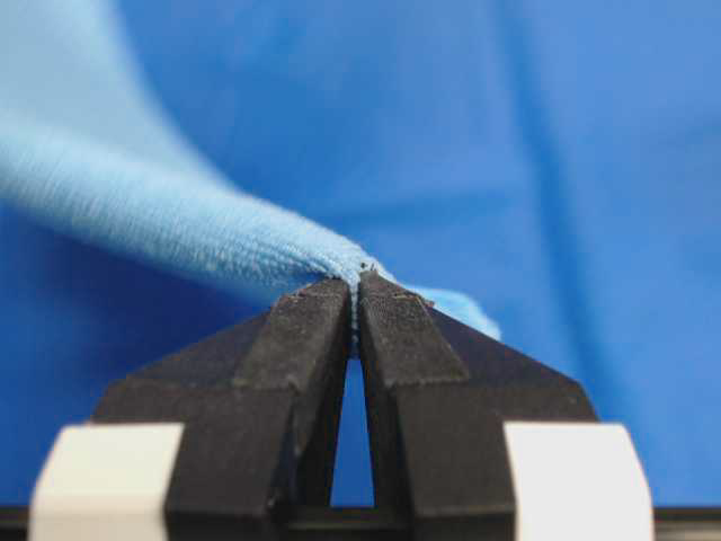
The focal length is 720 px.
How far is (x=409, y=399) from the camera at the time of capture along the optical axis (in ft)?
0.298

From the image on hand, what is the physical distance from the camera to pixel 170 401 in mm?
89

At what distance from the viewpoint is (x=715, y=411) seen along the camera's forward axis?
28.1 centimetres

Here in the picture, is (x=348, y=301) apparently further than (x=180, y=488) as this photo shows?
Yes

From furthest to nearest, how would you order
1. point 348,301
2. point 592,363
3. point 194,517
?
point 592,363 > point 348,301 > point 194,517

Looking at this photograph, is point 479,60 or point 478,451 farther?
point 479,60

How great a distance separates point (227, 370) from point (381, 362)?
23mm

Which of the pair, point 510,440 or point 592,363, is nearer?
point 510,440

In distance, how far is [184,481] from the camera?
74mm

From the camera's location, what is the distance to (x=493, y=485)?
0.245 feet

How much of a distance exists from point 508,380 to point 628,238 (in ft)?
0.770

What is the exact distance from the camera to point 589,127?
0.321m

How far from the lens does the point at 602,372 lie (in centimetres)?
29.0

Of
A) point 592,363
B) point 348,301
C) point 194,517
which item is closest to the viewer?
point 194,517

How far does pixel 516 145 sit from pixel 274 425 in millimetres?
259

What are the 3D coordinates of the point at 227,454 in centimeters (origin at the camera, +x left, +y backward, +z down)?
(1.3, -7.9, 2.1)

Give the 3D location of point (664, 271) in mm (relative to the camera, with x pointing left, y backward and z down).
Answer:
(-133, -300, 2)

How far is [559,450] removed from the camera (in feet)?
0.246

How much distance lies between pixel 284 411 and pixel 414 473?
1.8 centimetres

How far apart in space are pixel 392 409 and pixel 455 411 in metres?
0.010

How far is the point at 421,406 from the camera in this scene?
0.295 ft

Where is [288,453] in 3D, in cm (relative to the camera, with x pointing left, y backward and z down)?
(0.7, -8.7, 2.3)
